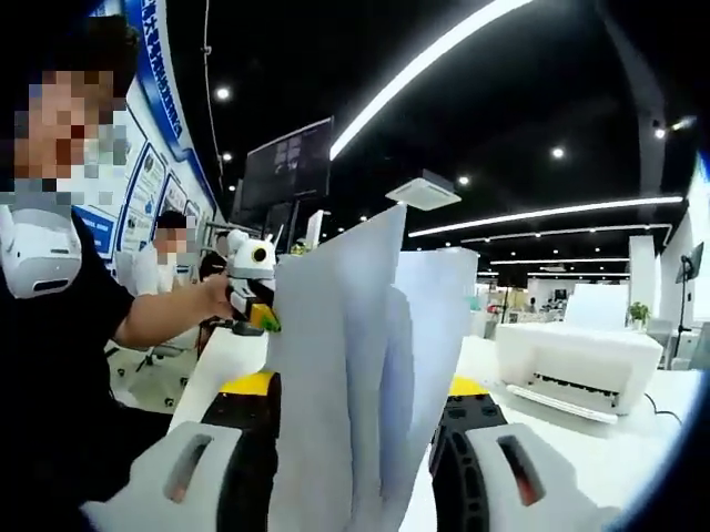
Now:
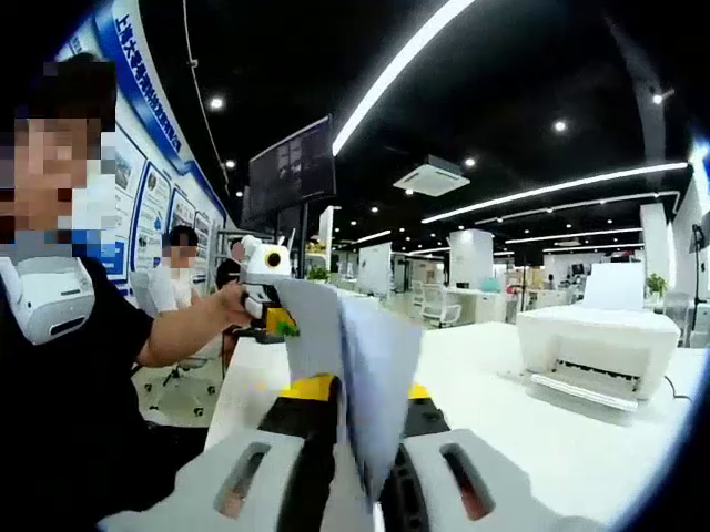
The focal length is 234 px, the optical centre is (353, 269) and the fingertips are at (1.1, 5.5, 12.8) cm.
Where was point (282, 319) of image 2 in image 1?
[265, 315]
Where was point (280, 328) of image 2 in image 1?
[263, 323]
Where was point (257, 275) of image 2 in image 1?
[242, 269]
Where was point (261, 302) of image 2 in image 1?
[245, 297]
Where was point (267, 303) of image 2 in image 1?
[252, 298]
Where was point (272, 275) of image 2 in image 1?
[257, 270]
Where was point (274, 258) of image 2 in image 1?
[260, 254]
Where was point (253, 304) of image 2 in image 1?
[237, 298]
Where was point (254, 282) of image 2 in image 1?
[239, 276]
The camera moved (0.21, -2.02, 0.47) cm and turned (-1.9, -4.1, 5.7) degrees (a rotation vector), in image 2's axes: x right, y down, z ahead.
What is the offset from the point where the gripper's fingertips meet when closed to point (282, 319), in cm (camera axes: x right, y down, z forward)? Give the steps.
In image 1: (265, 315)
Lens distortion: small
Without the rotation = (265, 315) rotated by (1.9, 4.1, -5.7) degrees = (289, 313)
Disparity in x = 289 - 282 = 7 px, too small to triangulate
Depth by eye ~ 25.3 cm
Right of the camera ~ -8.1 cm
Down from the camera ~ 5.7 cm
From the fingertips = (right, down, depth) - fingertips = (-8.1, 5.7, 25.3) - (1.1, 5.5, 12.8) = (-9.2, 0.2, 12.5) cm
Is that point where the fingertips would close? no
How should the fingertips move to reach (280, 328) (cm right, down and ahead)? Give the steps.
In image 1: (263, 323)
Lens distortion: small
Without the rotation = (263, 323) rotated by (1.9, 4.1, -5.7) degrees = (287, 321)
Disparity in x = 287 - 280 = 7 px, too small to triangulate
Depth by eye ~ 25.2 cm
Right of the camera ~ -8.4 cm
Down from the camera ~ 6.7 cm
From the fingertips = (right, down, depth) - fingertips = (-8.4, 6.7, 25.2) - (1.1, 5.5, 12.8) = (-9.5, 1.2, 12.4) cm
Is that point where the fingertips would close? no
